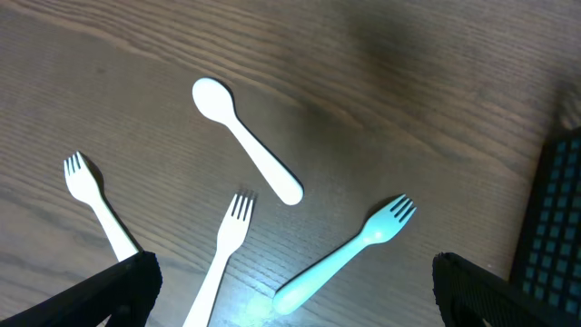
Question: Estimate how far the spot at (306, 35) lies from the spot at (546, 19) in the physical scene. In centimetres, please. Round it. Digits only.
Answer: 24

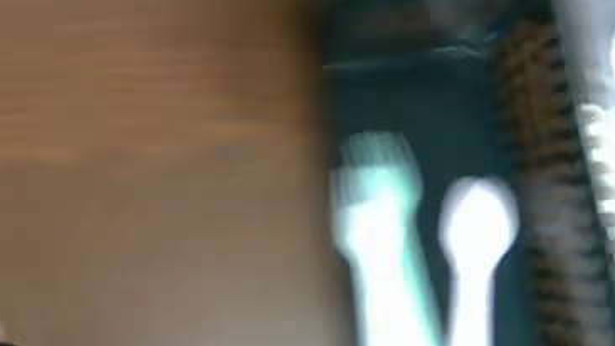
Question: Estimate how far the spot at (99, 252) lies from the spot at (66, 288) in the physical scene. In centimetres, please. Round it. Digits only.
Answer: 3

